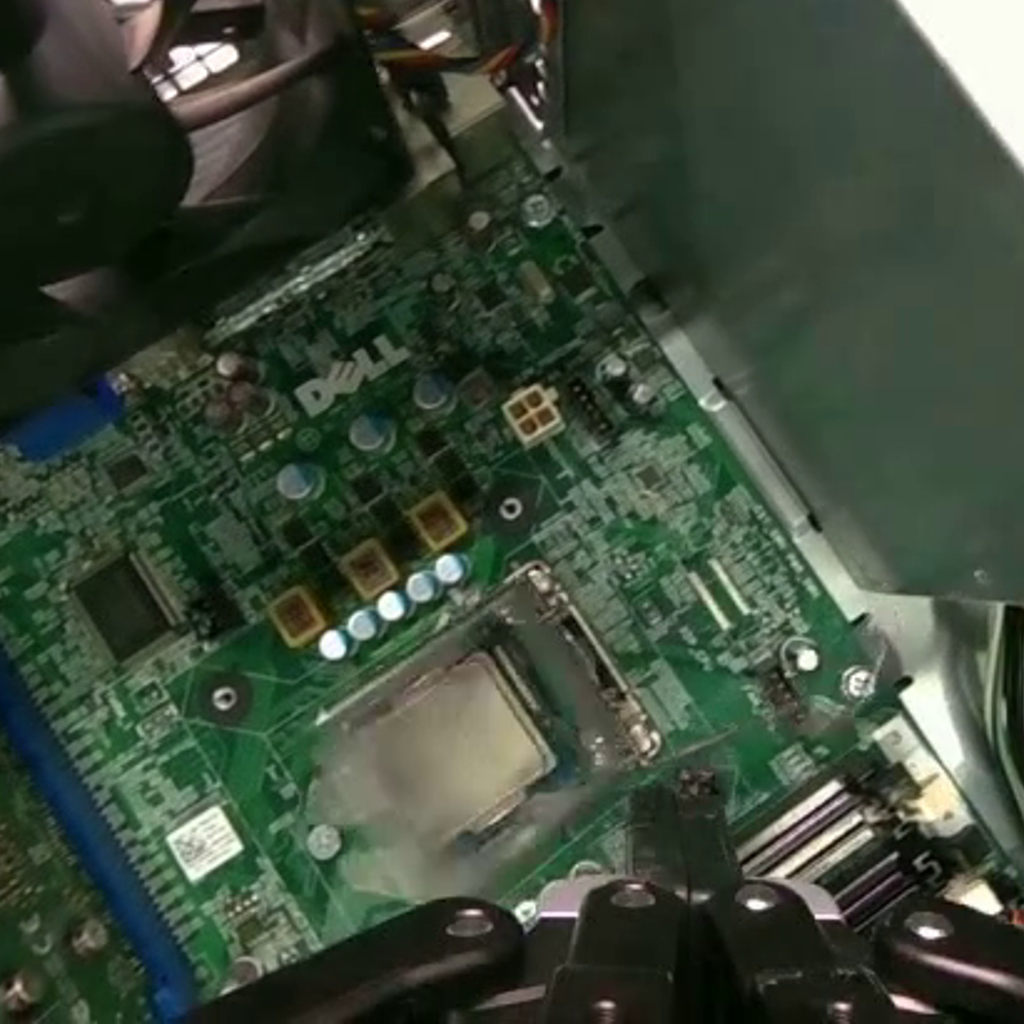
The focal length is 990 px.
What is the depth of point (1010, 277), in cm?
10.4
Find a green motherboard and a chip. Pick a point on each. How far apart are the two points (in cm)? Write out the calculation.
Green motherboard: at (407, 574), depth ≈ 22.1 cm
Chip: at (120, 601), depth ≈ 21.7 cm
Gap across the image ≈ 6.3 cm
Depth gap = 22.1 − 21.7 = 0.4 cm
Total distance = √(gap across the image² + depth gap²) = √(6.3² + 0.4²) = 6.3 cm
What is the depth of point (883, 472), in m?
0.174
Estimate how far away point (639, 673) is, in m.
0.222
